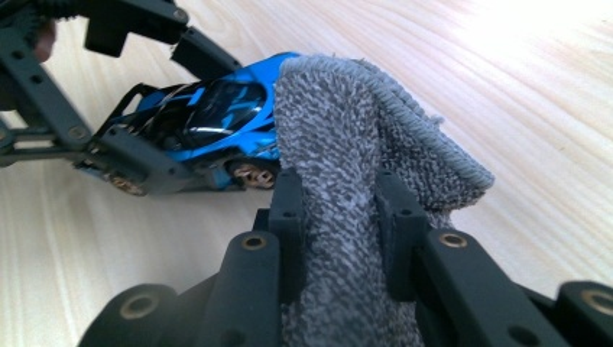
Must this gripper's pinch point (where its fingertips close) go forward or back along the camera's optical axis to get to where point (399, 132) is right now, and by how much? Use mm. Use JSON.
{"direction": "back", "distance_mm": 18}

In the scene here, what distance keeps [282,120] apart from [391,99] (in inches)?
1.30

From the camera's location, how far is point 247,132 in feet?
0.444

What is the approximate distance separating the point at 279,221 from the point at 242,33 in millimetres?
238

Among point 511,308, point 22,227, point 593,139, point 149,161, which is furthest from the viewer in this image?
point 22,227

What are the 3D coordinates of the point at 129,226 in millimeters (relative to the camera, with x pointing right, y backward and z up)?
(-103, -183, -31)

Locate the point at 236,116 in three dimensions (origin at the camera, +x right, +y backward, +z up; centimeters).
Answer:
(-3.1, -14.1, 2.5)

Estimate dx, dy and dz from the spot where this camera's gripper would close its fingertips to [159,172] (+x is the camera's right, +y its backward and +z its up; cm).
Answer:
(-7.0, -1.9, 0.7)

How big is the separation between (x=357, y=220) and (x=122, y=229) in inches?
6.28

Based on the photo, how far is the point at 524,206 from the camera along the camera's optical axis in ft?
0.501

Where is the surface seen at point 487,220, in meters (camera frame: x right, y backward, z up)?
(0.088, -0.152, -0.023)

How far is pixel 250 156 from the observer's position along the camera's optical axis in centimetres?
13.3

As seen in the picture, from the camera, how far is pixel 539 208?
15.1 centimetres

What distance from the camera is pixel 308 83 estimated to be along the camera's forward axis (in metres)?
0.093

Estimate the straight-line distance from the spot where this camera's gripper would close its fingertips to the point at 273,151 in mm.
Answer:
34

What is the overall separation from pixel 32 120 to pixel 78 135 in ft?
0.056

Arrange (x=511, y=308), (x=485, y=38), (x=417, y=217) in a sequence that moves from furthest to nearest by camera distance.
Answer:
1. (x=485, y=38)
2. (x=417, y=217)
3. (x=511, y=308)

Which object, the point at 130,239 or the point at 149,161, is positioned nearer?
the point at 149,161

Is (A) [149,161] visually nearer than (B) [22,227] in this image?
Yes

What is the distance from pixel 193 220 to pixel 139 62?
16.9 centimetres

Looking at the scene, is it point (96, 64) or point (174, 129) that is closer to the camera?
point (174, 129)

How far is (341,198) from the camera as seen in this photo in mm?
83

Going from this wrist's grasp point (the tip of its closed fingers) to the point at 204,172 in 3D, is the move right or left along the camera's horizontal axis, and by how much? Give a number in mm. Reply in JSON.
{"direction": "left", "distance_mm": 55}

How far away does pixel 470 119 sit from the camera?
0.184 meters

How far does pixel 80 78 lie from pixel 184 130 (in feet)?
0.645

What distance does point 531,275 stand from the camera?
0.449ft

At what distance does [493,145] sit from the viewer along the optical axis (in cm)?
17.3
